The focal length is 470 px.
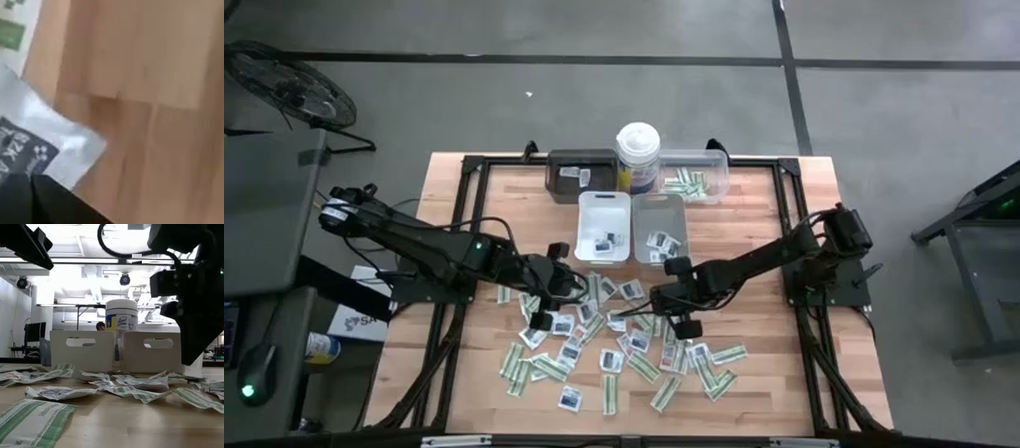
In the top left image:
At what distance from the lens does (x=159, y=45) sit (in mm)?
141

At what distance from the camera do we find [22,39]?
123mm

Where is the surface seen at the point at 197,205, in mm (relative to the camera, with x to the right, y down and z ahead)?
(24, 28, 152)

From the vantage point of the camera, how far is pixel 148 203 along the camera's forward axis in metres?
0.145

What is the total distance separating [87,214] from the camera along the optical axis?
8.4cm

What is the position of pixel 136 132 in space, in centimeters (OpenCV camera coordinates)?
(0.6, 0.6, 14.1)

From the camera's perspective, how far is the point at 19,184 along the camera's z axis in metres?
0.097

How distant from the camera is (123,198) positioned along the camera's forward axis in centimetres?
14.2

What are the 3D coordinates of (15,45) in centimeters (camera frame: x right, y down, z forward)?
(-2.5, -1.8, 12.2)

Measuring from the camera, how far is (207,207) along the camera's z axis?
15.3cm

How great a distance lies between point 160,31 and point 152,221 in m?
0.056

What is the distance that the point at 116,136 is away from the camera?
13.8 centimetres

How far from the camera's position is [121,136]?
0.139 meters

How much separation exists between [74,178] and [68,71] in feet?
0.098

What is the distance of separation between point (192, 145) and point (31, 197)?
7.1 cm

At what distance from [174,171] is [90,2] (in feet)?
0.182

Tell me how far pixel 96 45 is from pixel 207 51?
1.34 inches
